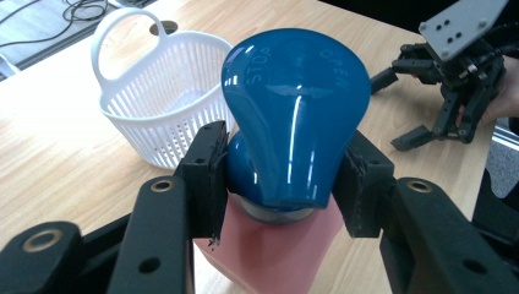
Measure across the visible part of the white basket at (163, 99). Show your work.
Actual size: about 14.9 cm
Opposite edges: (160, 23), (165, 166)
Apparent size = sqrt((165 - 160)^2 + (166 - 23)^2) = 143 px
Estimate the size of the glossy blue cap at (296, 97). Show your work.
Actual size: about 5.4 cm
Opposite edges: (296, 28), (296, 206)
Apparent size = 206 - 28 = 178 px
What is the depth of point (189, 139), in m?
0.256
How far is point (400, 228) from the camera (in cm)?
7.0
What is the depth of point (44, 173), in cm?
29.7
